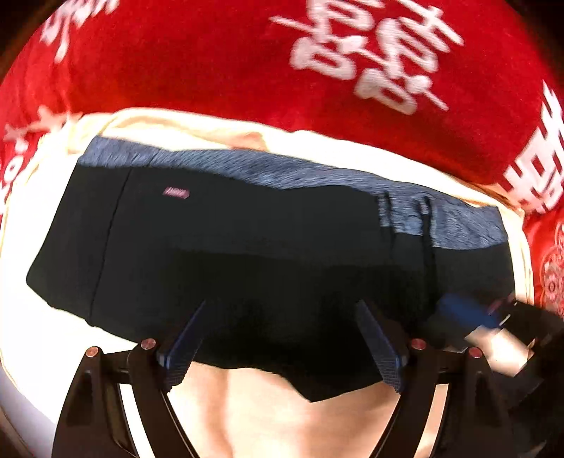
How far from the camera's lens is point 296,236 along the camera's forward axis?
20.5cm

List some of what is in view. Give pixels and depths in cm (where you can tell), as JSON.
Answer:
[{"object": "cream cloth", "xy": [42, 218]}, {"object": "red blanket", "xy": [247, 63], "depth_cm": 15.3}, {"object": "pants", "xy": [247, 254], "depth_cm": 19.2}, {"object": "small pink label", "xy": [175, 193], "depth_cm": 20.0}, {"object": "blue-grey waistband", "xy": [289, 173], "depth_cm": 22.6}]

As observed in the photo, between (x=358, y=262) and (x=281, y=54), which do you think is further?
(x=358, y=262)

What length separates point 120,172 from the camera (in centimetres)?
19.1

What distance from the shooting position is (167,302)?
0.543 ft

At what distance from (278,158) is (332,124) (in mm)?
70

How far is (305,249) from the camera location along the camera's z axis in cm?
20.2

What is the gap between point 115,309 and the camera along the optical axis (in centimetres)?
15.2

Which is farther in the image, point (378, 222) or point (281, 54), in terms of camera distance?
point (378, 222)

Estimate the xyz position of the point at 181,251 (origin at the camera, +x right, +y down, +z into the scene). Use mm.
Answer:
(-92, 10, 183)

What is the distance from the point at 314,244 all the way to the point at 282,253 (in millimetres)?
32

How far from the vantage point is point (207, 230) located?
0.634ft

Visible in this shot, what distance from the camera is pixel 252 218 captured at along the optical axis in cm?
20.5

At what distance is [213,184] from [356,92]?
17.1 centimetres

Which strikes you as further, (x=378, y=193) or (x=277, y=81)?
(x=378, y=193)

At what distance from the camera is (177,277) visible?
0.17 m

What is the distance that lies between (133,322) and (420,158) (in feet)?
1.19

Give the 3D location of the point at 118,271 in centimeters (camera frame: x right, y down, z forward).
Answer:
(-15.9, 3.1, 16.3)
